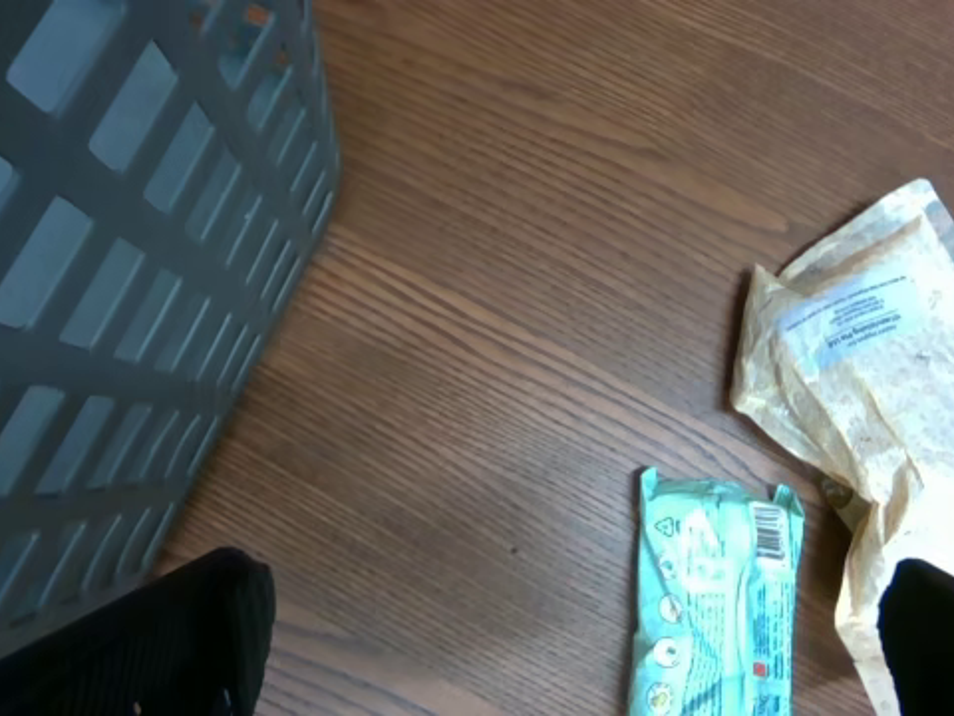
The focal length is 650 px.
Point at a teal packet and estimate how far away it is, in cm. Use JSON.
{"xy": [718, 549], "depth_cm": 29.5}
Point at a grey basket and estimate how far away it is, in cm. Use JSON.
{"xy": [136, 162], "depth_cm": 14.2}
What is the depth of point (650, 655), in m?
0.282
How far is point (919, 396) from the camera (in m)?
0.289
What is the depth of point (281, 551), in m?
0.295
